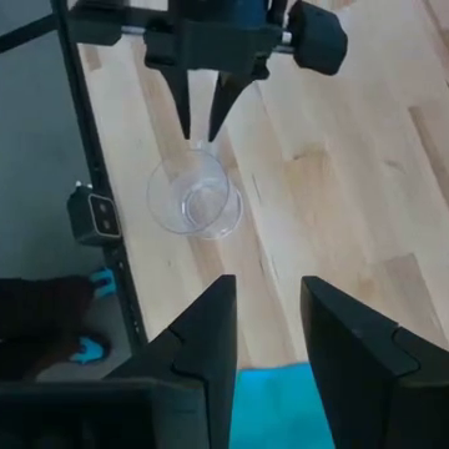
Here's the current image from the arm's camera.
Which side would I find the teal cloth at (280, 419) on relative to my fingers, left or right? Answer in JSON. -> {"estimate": "right"}
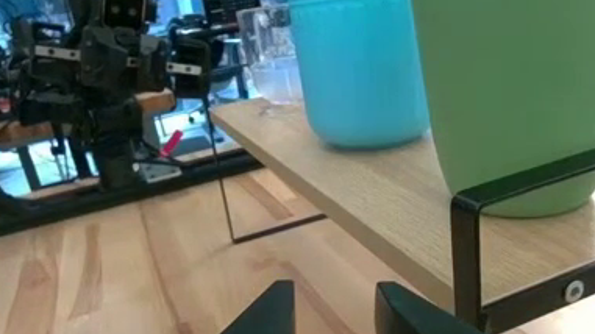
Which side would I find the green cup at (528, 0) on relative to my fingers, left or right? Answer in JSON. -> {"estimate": "right"}
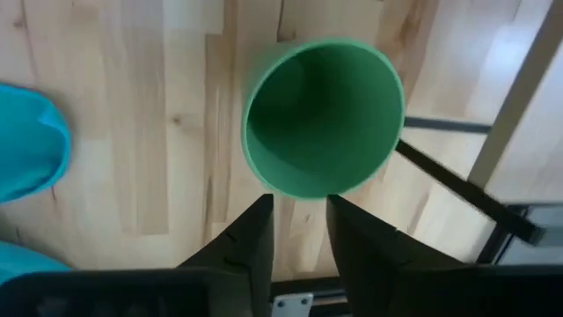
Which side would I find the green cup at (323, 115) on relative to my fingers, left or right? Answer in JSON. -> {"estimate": "right"}
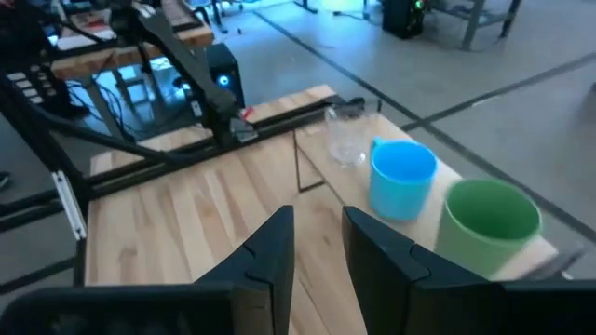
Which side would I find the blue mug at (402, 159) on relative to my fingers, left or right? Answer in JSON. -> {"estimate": "right"}
